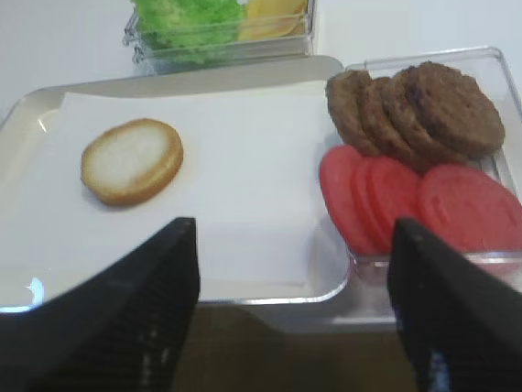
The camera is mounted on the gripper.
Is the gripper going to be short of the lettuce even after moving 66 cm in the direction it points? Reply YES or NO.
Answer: NO
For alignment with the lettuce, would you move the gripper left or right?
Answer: left
